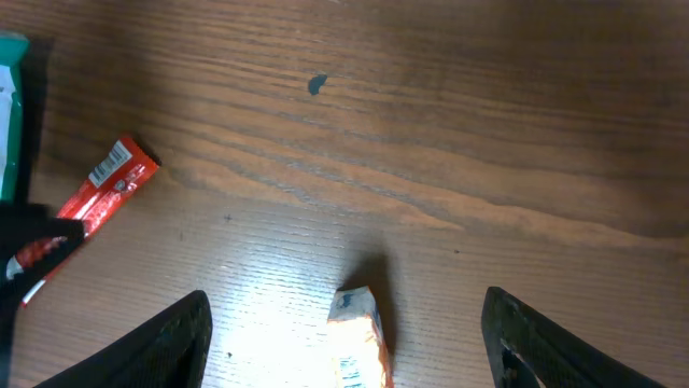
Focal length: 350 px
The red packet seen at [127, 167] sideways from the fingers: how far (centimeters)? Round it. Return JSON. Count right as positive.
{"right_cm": -15}

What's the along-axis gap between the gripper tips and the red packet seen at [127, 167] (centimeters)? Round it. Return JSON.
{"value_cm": 16}

